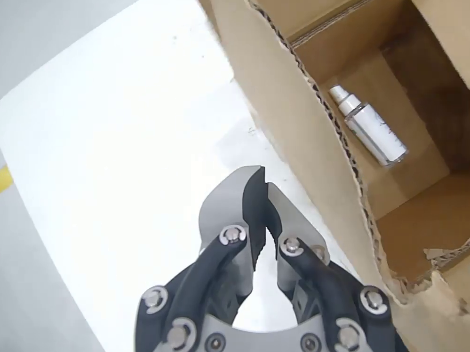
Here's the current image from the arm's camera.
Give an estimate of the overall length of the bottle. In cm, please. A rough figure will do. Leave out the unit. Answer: 14
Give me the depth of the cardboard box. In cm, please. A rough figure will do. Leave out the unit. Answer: 20
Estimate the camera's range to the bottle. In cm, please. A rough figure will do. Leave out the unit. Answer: 30
